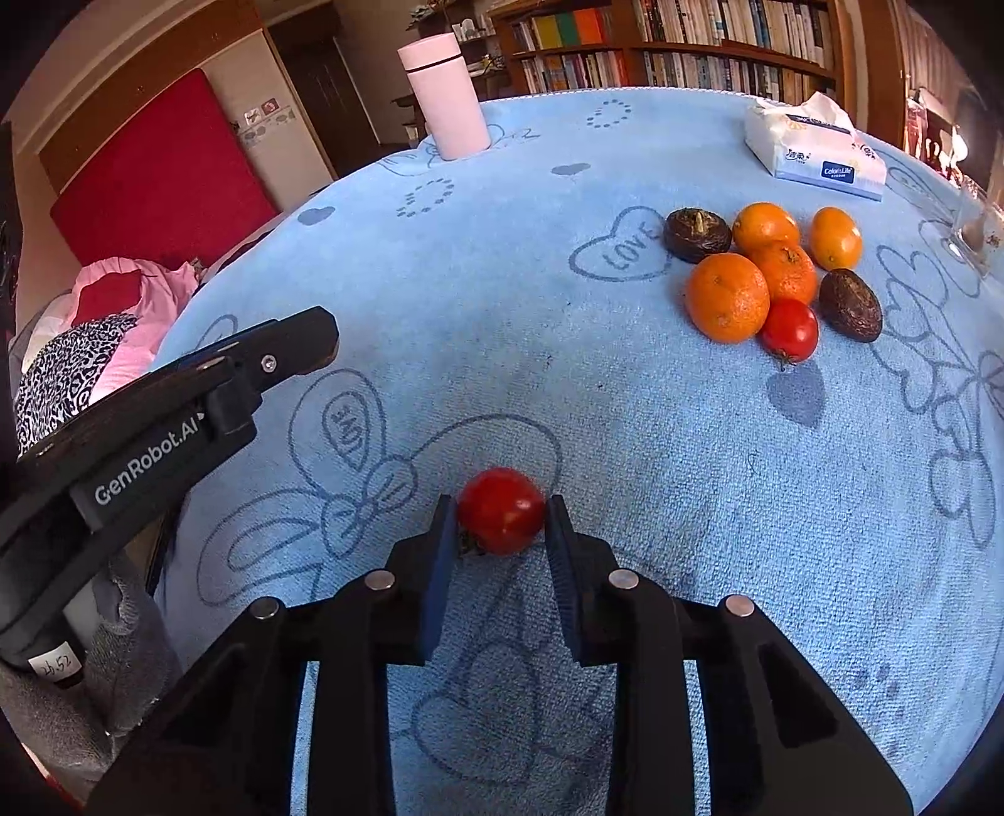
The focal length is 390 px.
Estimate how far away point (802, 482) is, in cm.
10.7
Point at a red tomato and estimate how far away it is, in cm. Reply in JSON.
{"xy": [500, 505], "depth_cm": 11.5}
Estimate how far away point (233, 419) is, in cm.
6.4
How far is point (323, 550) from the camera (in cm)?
14.2
